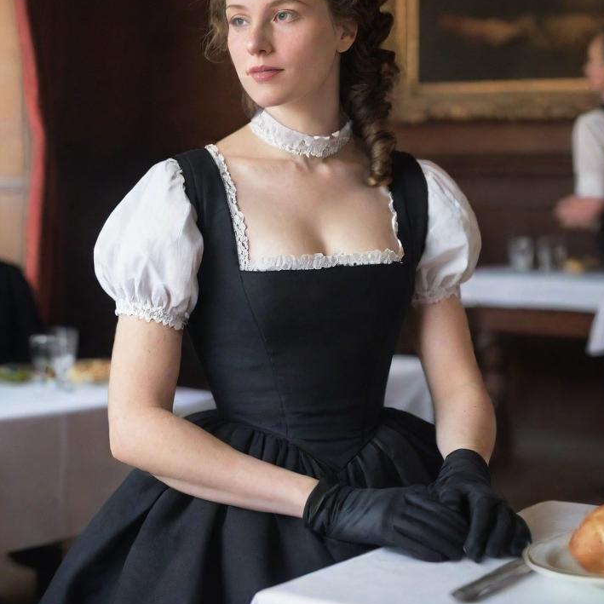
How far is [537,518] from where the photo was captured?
1.42 meters

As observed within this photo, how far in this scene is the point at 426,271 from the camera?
67.8 inches

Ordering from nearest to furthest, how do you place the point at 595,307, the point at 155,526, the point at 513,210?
the point at 155,526
the point at 595,307
the point at 513,210

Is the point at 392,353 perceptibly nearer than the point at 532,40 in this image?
Yes

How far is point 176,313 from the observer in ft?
5.11

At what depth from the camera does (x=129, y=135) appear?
6.31 metres

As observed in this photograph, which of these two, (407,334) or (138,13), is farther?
(138,13)

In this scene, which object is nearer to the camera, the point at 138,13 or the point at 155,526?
the point at 155,526

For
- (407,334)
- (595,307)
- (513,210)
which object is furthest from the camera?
(513,210)

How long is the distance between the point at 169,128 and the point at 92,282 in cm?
94

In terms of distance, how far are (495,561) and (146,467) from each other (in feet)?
1.52

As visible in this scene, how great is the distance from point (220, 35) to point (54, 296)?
164 inches

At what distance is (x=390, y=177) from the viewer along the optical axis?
1733 millimetres

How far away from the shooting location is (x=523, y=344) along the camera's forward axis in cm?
567

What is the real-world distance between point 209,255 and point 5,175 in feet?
14.2

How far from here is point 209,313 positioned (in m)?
1.60

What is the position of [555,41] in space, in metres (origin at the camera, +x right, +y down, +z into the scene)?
(1.10, -1.14, 5.36)

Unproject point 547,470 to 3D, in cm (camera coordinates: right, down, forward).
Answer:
(100, 69, 503)

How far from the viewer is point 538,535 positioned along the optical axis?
1.35m

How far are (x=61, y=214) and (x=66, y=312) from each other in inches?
18.6

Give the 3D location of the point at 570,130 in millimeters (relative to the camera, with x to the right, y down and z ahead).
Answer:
(1174, -750, 5392)

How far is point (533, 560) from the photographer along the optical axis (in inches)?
46.1

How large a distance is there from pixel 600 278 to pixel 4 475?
9.10 feet
